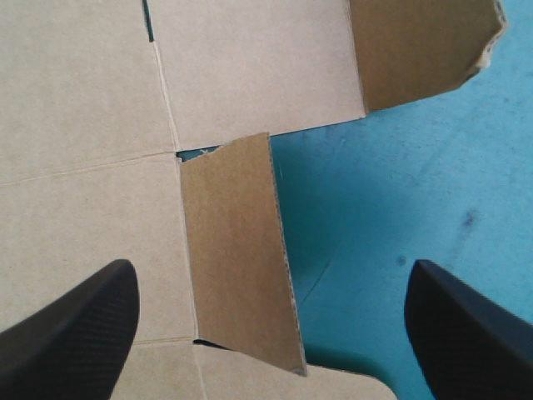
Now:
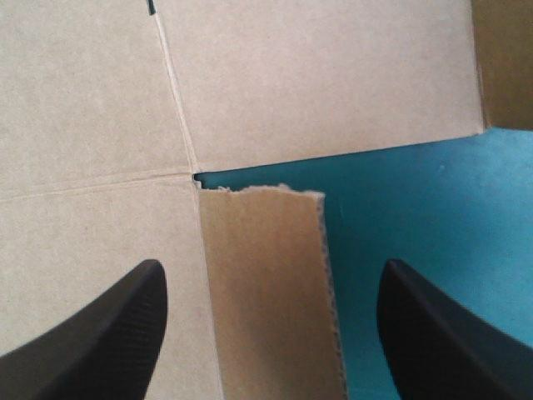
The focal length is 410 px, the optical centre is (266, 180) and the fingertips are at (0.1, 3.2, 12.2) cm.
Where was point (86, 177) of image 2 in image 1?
[89, 160]
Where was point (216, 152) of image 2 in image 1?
[194, 136]
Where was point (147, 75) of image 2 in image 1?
[145, 83]
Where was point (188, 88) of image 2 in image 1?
[175, 91]
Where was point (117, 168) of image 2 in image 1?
[115, 151]
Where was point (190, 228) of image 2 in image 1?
[172, 192]
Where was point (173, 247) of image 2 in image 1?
[159, 207]
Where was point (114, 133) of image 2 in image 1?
[115, 125]
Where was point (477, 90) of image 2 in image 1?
[360, 90]
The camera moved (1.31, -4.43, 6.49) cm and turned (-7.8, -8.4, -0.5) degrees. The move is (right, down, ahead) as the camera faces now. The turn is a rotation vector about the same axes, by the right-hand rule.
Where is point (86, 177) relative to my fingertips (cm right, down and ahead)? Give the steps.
In image 1: (89, 160)
Lens distortion: small
With the camera's turn undone = (89, 160) rotated by (7.8, 8.4, 0.5) degrees = (155, 104)
Shift in y = 104 − 177 = -73 px
Pixels from centre = 104 − 180 = -76 px
Depth = (focal length × move down − pixels from centre × move ahead) ÷ shift = (410 × (-4.43) − (-76) × 6.49) ÷ (-73) = (-1816.3 − (-493.24)) ÷ (-73) = -1323.06 ÷ (-73) = 18.1 cm
Right of the camera = (x − centre x) × depth ÷ focal length = (86 − 266) × 18.1 ÷ 410 = -7.9 cm
Down from the camera = (y − centre y) × depth ÷ focal length = (177 − 180) × 18.1 ÷ 410 = -0.1 cm
Offset = (right, down, depth) − fingertips = (-7.9, -0.1, 18.1) − (0.1, 3.2, 12.2) = (-8.0, -3.3, 5.9) cm
If I closed now, would that point be between the fingertips? no
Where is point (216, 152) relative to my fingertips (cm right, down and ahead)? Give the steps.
In image 1: (194, 136)
Lens distortion: small
With the camera's turn undone = (194, 136) rotated by (7.8, 8.4, 0.5) degrees = (255, 79)
Shift in y = 79 − 152 = -73 px
Pixels from centre = 79 − 180 = -101 px
Depth = (focal length × move down − pixels from centre × move ahead) ÷ shift = (410 × (-4.43) − (-101) × 6.49) ÷ (-73) = (-1816.3 − (-655.49)) ÷ (-73) = -1160.81 ÷ (-73) = 15.9 cm
Right of the camera = (x − centre x) × depth ÷ focal length = (216 − 266) × 15.9 ÷ 410 = -1.9 cm
Down from the camera = (y − centre y) × depth ÷ focal length = (152 − 180) × 15.9 ÷ 410 = -1.1 cm
Offset = (right, down, depth) − fingertips = (-1.9, -1.1, 15.9) − (0.1, 3.2, 12.2) = (-2.0, -4.3, 3.7) cm
If I closed now, would that point be between the fingertips? no
